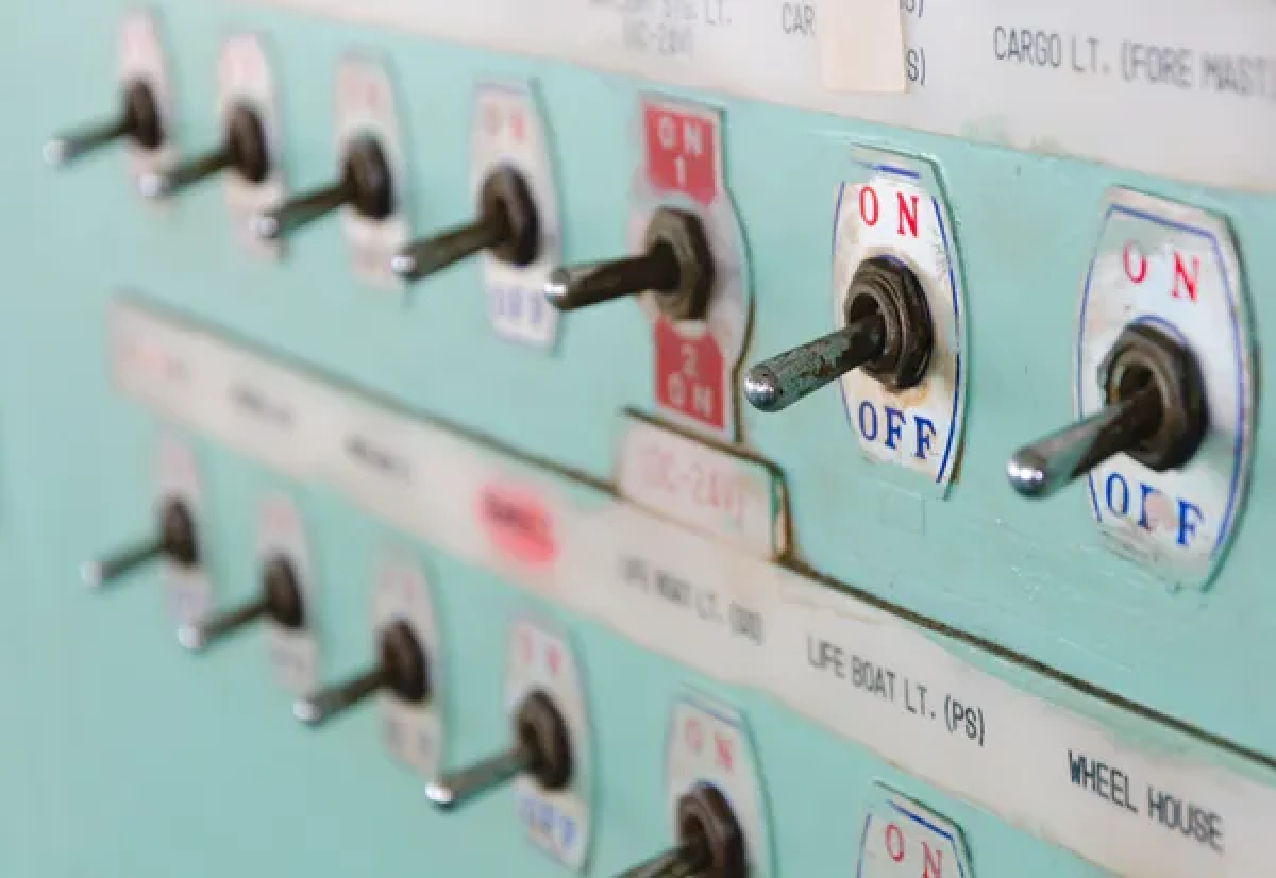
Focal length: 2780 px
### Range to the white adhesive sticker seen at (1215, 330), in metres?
0.25 metres

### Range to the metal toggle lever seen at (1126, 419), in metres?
0.25 metres

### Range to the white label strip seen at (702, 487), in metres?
0.31 metres

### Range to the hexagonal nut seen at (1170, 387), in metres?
0.25 metres

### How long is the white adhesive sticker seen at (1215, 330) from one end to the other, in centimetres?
4 centimetres

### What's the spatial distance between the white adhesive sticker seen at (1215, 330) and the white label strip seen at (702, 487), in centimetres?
8 centimetres

